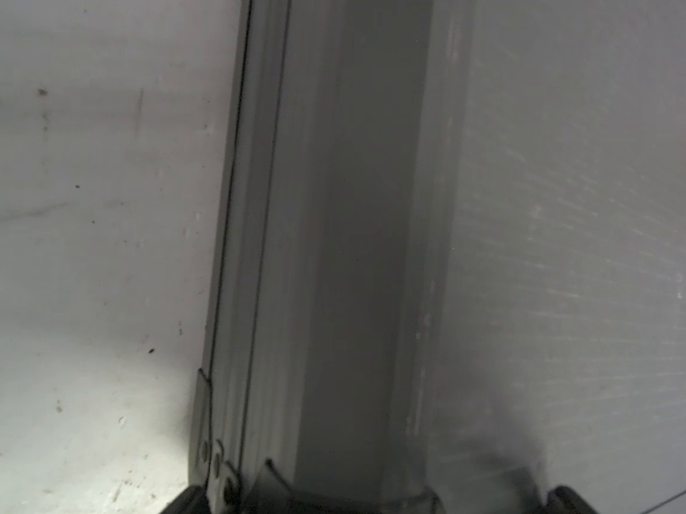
- Is point 681,114 nearer to the camera than the lid @ 591,243, or the other way round? Tell me briefly.
- Should be the lid @ 591,243.
- Report the depth value at point 646,155. I need it in centimeters. Tell me briefly.
- Approximately 11 cm.
- Judging from the image, how far is point 654,56 from the lid @ 591,243? I need it in centimeters. Tell me briefly.
- Close to 6 cm.
